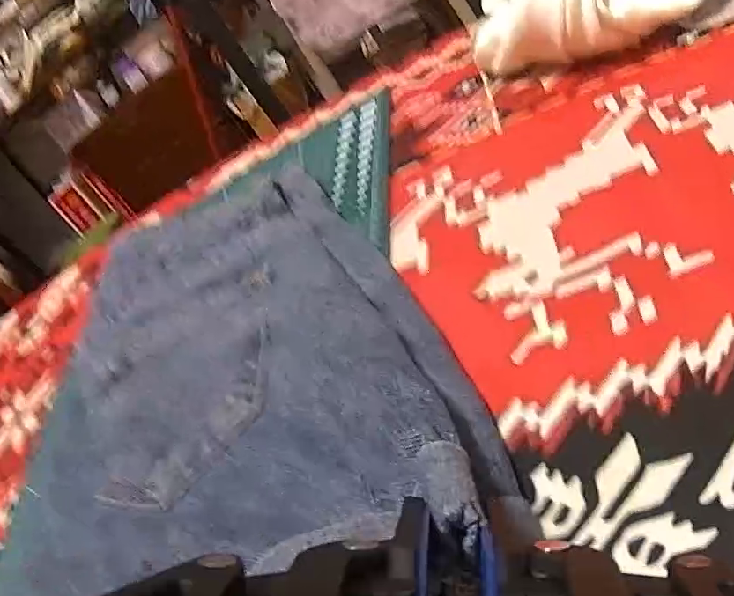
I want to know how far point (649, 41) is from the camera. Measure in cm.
33.7 cm

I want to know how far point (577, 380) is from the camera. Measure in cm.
20.5 cm

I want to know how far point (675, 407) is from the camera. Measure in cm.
17.6 cm

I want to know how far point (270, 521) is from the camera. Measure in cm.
21.4 cm

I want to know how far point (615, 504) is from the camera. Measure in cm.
16.6 cm

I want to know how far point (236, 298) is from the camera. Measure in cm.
35.9 cm

